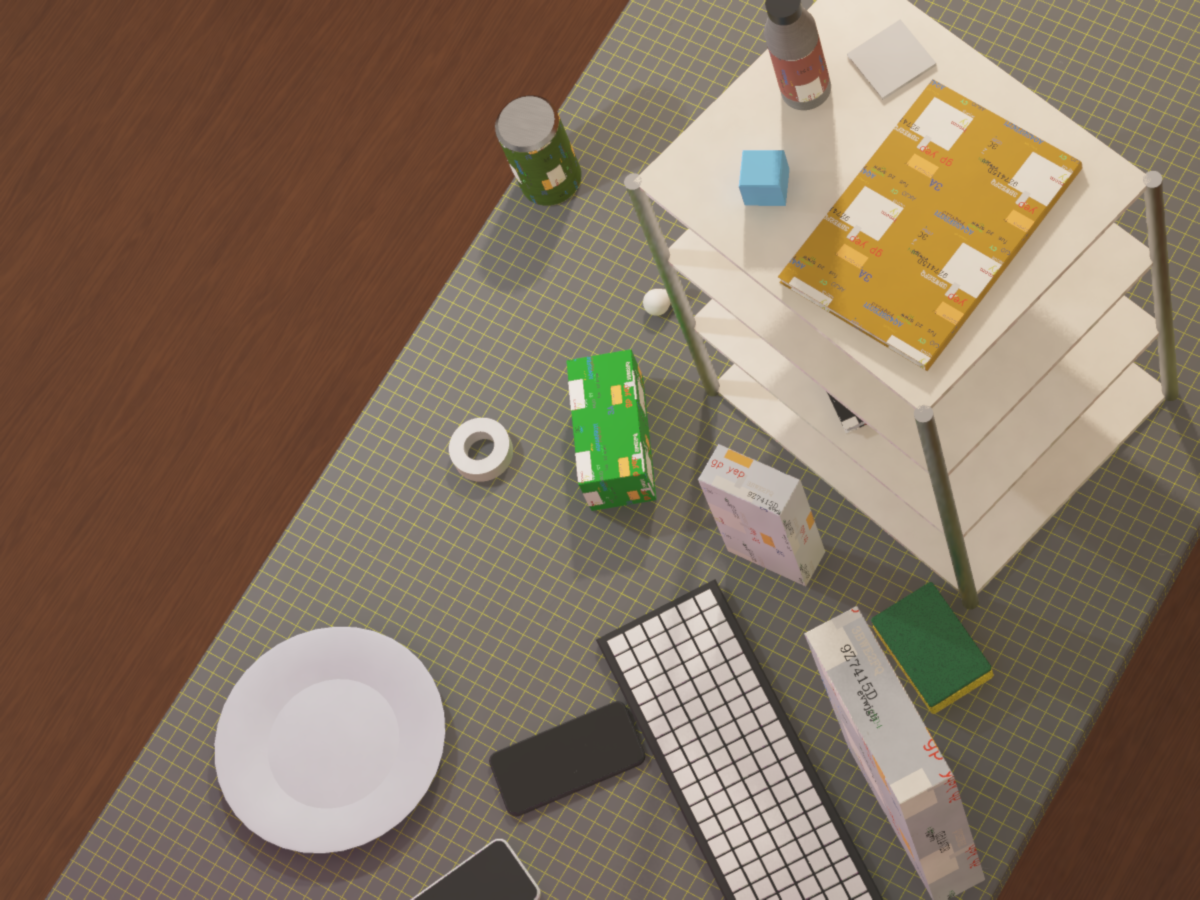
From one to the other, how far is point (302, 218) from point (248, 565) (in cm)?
51.1

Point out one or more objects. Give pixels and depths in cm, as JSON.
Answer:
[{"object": "book", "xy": [930, 224], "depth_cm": 272.2}, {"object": "box", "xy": [762, 514], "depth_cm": 295.4}]

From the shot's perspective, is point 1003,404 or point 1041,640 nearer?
point 1003,404

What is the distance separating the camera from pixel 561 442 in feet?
10.51

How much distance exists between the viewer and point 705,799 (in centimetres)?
300.5

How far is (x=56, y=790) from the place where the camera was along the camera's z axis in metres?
4.09

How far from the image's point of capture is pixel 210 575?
13.696 feet

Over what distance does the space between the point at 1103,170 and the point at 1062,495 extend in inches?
17.50

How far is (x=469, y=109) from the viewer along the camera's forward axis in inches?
172.84

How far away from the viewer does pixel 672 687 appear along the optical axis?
120.37 inches

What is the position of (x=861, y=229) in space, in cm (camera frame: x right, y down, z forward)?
(22.3, -18.8, 273.3)

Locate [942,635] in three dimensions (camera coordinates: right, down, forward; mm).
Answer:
(323, 175, 3013)

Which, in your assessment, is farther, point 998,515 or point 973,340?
point 998,515

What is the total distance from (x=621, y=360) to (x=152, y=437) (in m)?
1.28

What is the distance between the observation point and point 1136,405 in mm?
3091

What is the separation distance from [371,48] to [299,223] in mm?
283

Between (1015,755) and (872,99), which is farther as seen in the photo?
(1015,755)

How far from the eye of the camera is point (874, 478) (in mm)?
3113
